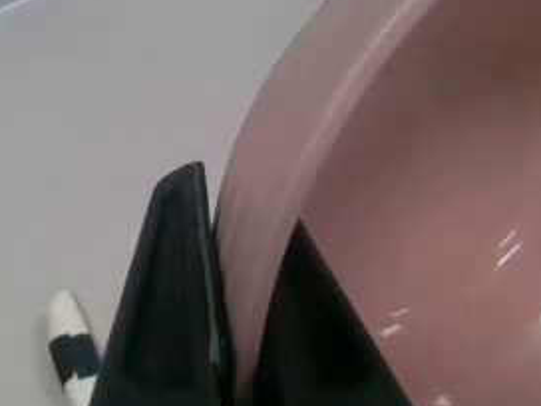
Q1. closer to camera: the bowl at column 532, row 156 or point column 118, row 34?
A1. The nearer one is the bowl at column 532, row 156.

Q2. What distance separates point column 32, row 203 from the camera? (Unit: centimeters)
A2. Roughly 40.8 cm from the viewpoint.

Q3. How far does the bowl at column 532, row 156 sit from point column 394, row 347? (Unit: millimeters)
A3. Best guess: 53 mm.

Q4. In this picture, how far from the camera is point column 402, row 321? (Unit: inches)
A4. Roughly 6.1 in from the viewpoint.

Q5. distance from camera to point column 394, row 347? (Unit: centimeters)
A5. About 15.4 cm.

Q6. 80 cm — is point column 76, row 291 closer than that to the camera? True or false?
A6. true

